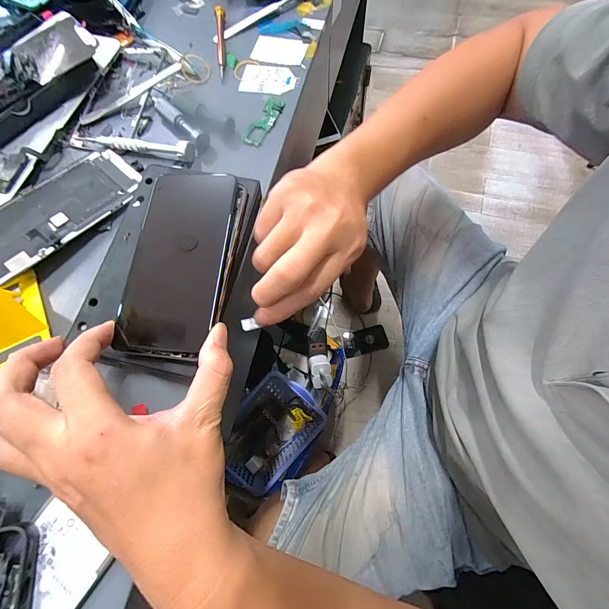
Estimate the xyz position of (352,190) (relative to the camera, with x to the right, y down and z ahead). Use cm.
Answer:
(4.0, -9.5, 26.4)

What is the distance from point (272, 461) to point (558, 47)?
2.490ft

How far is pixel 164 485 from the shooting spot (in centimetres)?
17.0

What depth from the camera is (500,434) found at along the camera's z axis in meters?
0.284

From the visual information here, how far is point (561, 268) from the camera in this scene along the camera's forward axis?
0.276m

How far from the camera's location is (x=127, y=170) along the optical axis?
0.310m

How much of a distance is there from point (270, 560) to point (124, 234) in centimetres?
27.0

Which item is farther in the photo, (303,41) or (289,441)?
(289,441)

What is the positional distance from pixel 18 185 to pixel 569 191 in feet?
4.683

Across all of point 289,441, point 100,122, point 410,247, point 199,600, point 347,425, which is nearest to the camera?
point 199,600

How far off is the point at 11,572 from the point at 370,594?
23.7 cm

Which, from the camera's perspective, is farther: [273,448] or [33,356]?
[273,448]

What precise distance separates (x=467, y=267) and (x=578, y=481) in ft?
1.094

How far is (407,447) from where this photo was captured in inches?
16.55

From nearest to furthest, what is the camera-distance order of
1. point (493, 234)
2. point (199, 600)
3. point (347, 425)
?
1. point (199, 600)
2. point (347, 425)
3. point (493, 234)

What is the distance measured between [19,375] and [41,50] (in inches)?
13.93

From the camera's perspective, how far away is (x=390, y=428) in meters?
0.446

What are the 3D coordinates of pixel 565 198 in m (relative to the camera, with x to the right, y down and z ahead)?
(0.873, -0.354, 1.059)

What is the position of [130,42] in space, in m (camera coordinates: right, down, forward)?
(-0.210, -0.316, 0.381)

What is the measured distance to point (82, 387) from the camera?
0.177 meters

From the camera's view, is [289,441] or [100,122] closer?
[100,122]

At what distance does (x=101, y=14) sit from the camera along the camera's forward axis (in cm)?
37.6

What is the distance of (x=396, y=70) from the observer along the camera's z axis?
1.381 meters
